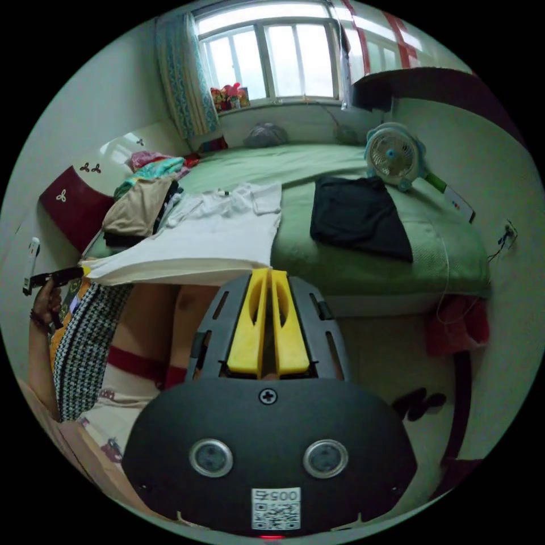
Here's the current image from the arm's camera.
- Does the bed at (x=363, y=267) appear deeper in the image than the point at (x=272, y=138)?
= No.
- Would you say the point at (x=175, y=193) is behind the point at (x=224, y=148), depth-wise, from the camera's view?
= No.
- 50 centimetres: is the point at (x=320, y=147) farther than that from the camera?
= Yes.
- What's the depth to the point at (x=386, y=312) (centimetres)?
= 71.2
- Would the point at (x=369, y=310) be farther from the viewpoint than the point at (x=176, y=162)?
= No.
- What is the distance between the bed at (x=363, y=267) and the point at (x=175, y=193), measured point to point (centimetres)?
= 95.0
